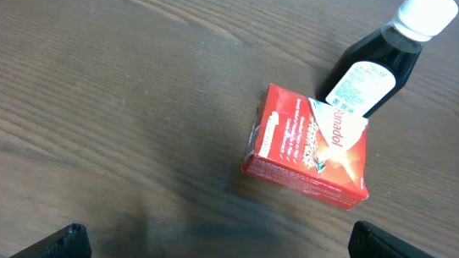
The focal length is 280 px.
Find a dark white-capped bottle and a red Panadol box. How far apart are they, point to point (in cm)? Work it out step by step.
Dark white-capped bottle: at (369, 74), depth ≈ 21.1 cm
Red Panadol box: at (306, 152), depth ≈ 19.5 cm
Offset in the image plane ≈ 8.1 cm
Depth offset = 21.1 − 19.5 = 1.6 cm
Straight-line distance = √(offset in the image plane² + depth offset²) = √(8.1² + 1.6²) = 8.3 cm
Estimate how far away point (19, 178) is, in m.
0.182
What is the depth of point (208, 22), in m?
0.296
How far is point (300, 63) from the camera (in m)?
0.289
